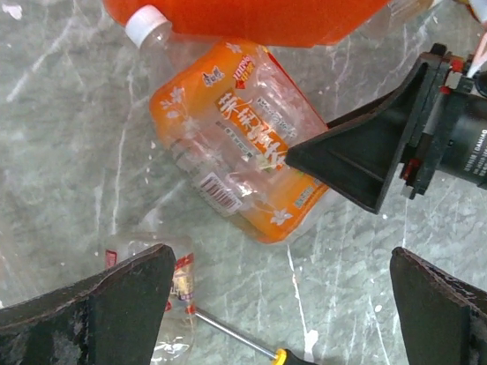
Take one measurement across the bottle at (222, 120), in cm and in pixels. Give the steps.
Real size ≈ 10.5 cm
Opposite edges: (175, 157), (284, 72)
Size in pixels = sqrt((284 - 175)^2 + (157 - 72)^2) = 138 px
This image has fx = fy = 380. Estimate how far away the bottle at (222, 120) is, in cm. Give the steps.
Depth = focal length * real size / size in pixels = 380 * 10.5 / 138 = 28.9 cm
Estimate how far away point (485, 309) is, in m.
0.085
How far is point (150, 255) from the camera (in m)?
0.127
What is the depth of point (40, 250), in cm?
27.0
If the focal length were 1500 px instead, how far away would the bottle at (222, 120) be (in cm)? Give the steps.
Depth = focal length * real size / size in pixels = 1500 * 10.5 / 138 = 114.1 cm
